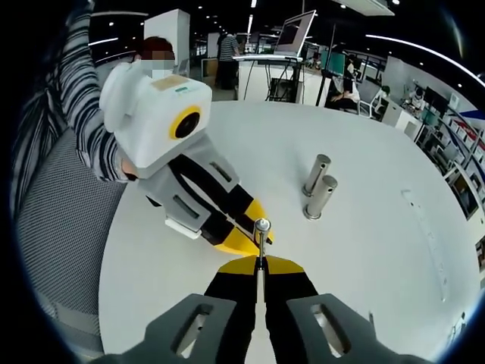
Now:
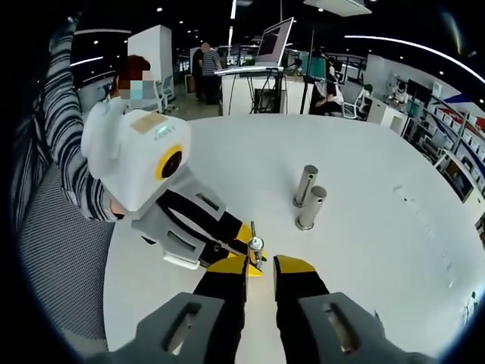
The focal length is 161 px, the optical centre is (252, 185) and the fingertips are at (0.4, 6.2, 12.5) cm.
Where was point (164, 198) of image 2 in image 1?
[176, 161]
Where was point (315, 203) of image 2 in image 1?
[325, 192]
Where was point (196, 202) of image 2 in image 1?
[209, 171]
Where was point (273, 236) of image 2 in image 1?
[280, 221]
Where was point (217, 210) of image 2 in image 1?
[229, 182]
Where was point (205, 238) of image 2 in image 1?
[212, 208]
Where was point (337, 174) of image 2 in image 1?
[348, 168]
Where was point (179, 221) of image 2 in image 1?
[188, 186]
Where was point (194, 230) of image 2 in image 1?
[201, 198]
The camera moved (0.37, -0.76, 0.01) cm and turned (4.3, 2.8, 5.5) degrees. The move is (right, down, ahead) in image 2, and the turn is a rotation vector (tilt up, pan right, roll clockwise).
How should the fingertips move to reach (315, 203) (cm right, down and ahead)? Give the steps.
Match in image 1: (325, 192)
Lens distortion: small
Corrected for the turn = (325, 192) rotated by (-4.3, -2.8, -5.5) degrees = (317, 197)
Shift in y = 197 - 203 = -6 px, too small to triangulate
Depth by eye ≈ 17.3 cm
Right of the camera ≈ 7.2 cm
Down from the camera ≈ 2.0 cm
From the fingertips = (right, down, depth) - fingertips = (7.2, 2.0, 17.3) - (0.4, 6.2, 12.5) = (6.8, -4.2, 4.8) cm
Between the fingers? no
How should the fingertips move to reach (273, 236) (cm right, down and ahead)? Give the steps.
Match in image 1: (280, 221)
Lens distortion: small
Corrected for the turn = (280, 221) rotated by (-4.3, -2.8, -5.5) degrees = (276, 231)
Shift in y = 231 - 236 = -5 px, too small to triangulate
Depth by eye ≈ 20.1 cm
Right of the camera ≈ 2.7 cm
Down from the camera ≈ 6.7 cm
From the fingertips = (right, down, depth) - fingertips = (2.7, 6.7, 20.1) - (0.4, 6.2, 12.5) = (2.3, 0.5, 7.6) cm
Between the fingers? no
